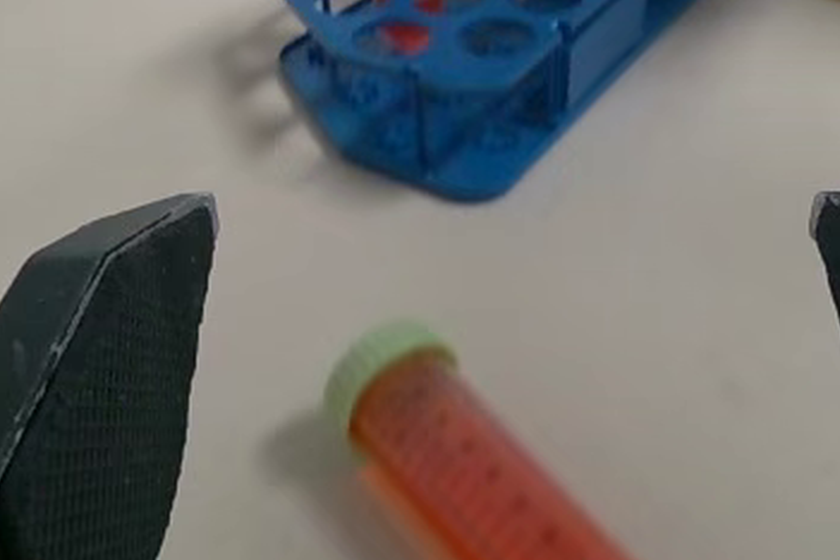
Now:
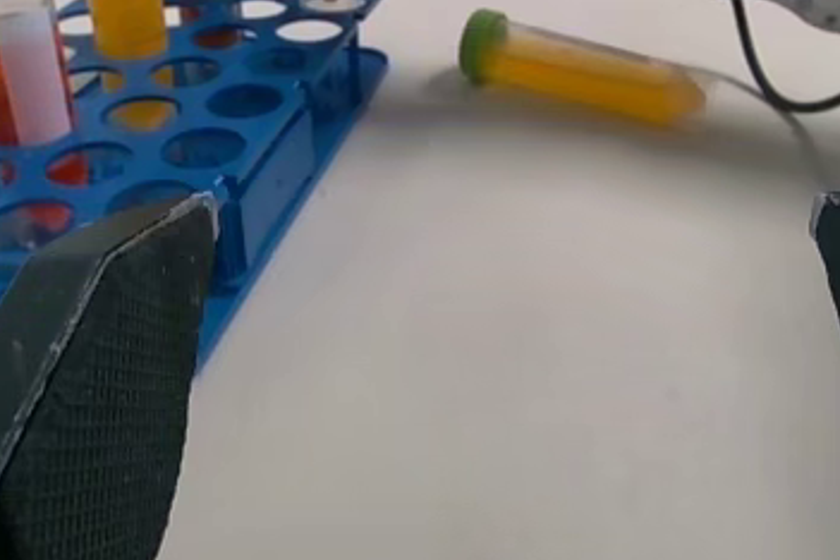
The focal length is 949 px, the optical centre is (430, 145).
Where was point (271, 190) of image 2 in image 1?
[600, 44]
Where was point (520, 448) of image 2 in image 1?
[787, 301]
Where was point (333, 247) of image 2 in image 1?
[647, 108]
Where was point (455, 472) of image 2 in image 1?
[721, 307]
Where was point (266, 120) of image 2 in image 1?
out of view
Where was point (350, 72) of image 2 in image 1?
out of view
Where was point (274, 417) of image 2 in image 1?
[568, 232]
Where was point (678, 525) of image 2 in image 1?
out of view
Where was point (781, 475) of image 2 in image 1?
out of view
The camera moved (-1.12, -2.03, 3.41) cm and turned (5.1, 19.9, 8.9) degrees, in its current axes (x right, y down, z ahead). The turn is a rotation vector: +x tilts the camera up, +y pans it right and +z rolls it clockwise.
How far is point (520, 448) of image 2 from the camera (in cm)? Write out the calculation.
Same point in image 1: (787, 301)
Lens distortion: small
With the camera's turn undone = (787, 301) rotated by (-5.1, -19.9, -8.9) degrees = (470, 346)
Shift in y = 346 − 448 = -102 px
Pixels from centre = 346 − 145 = 201 px
Depth = (focal length × move down − pixels from centre × move ahead) / shift = (949 × (-2.03) − 201 × 3.41) / (-102) = (-1926.47 − 685.41) / (-102) = -2611.88 / (-102) = 25.6 cm
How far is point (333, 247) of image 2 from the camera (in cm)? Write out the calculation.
Same point in image 1: (647, 108)
Lens distortion: small
With the camera's turn undone = (647, 108) rotated by (-5.1, -19.9, -8.9) degrees = (313, 186)
Shift in y = 186 − 247 = -61 px
Pixels from centre = 186 − 145 = 41 px
Depth = (focal length × move down − pixels from centre × move ahead) / shift = (949 × (-2.03) − 41 × 3.41) / (-61) = (-1926.47 − 139.81) / (-61) = -2066.28 / (-61) = 33.9 cm
